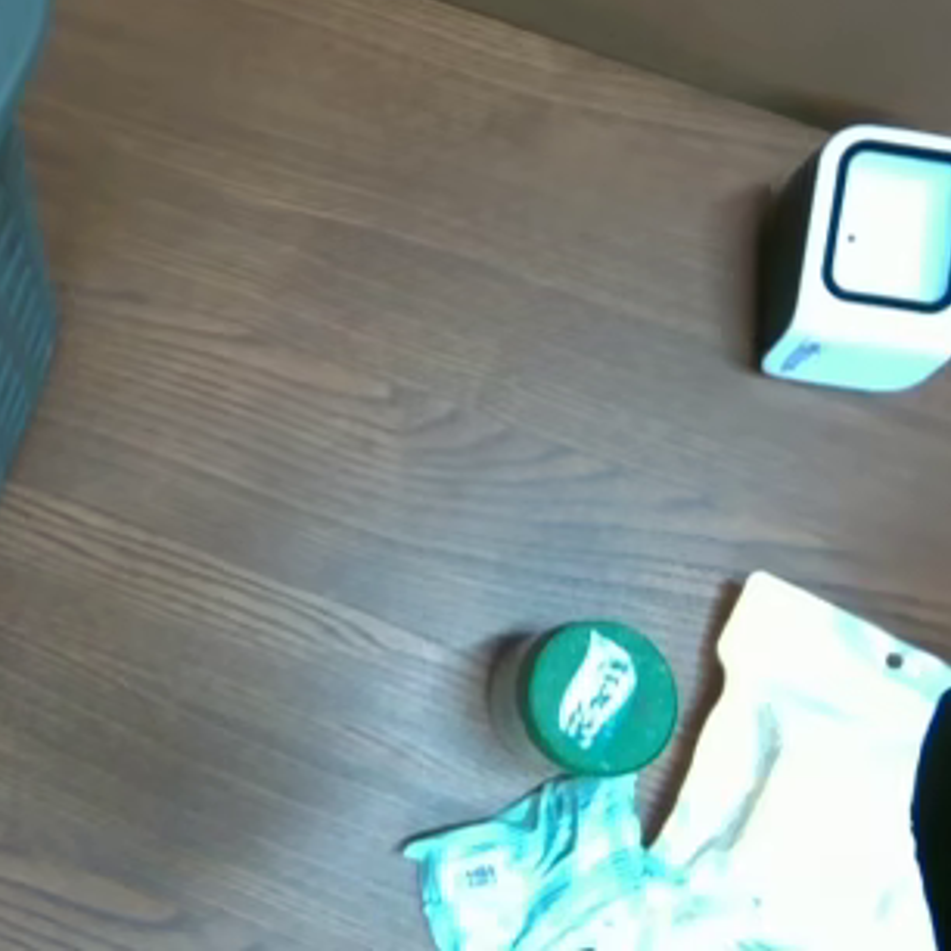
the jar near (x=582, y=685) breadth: 8.7 centimetres
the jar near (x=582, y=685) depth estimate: 43.4 centimetres
